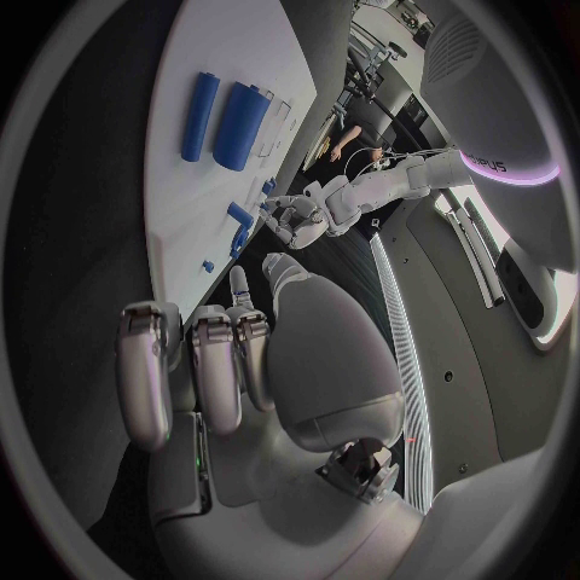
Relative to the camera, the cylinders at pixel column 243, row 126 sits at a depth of 0.106 meters.
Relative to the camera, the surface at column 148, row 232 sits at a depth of 0.104 meters.
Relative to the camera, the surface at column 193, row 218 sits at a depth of 0.141 meters.
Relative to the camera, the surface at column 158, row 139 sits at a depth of 0.068 meters.
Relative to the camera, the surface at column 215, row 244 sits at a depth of 0.234 meters.
